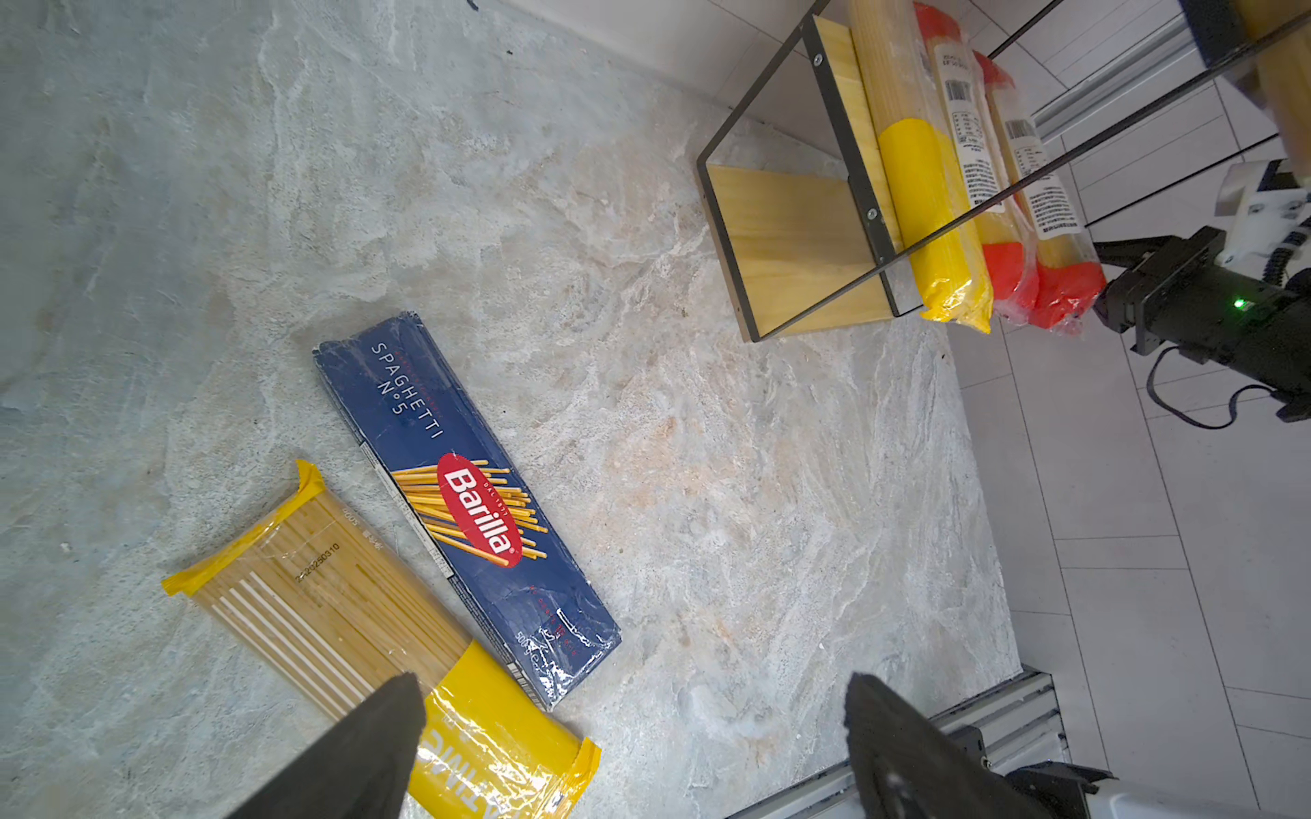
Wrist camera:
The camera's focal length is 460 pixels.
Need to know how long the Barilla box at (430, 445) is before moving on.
around 26.8 centimetres
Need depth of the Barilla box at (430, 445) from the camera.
around 30.8 centimetres
